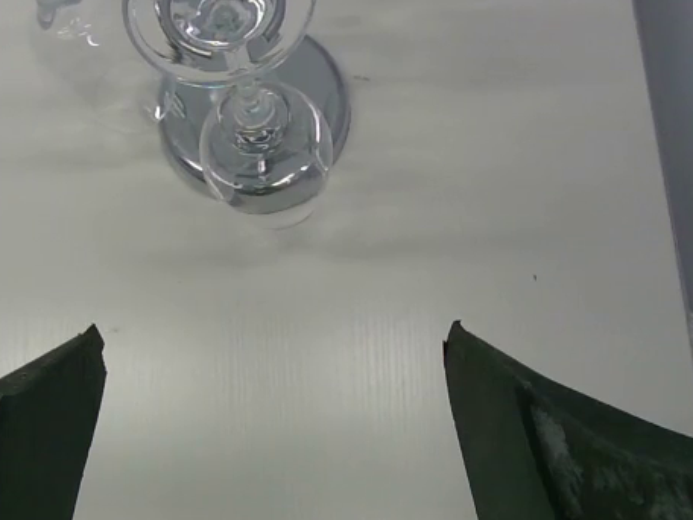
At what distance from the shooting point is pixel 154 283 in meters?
0.426

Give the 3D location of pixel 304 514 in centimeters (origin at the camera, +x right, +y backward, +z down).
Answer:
(-2.8, -39.0, 16.8)

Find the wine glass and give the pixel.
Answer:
(263, 171)

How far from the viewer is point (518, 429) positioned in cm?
10.2

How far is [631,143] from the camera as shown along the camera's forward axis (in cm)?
46.6

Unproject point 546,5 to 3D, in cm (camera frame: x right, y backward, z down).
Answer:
(16.1, -49.6, -20.6)

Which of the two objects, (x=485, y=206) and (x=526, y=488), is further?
(x=485, y=206)

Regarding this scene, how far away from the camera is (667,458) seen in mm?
73

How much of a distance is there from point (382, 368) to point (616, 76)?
29.2 cm

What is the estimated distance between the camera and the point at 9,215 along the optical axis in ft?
1.425

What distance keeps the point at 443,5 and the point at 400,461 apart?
35.6cm

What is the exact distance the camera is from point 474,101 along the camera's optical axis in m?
0.472

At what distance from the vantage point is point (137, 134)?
0.455m

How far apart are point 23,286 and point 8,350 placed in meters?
0.047

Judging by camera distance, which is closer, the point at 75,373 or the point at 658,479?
the point at 658,479

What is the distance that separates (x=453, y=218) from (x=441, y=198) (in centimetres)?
1.8

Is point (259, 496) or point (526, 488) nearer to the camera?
point (526, 488)

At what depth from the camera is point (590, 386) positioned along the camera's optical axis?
0.418 m
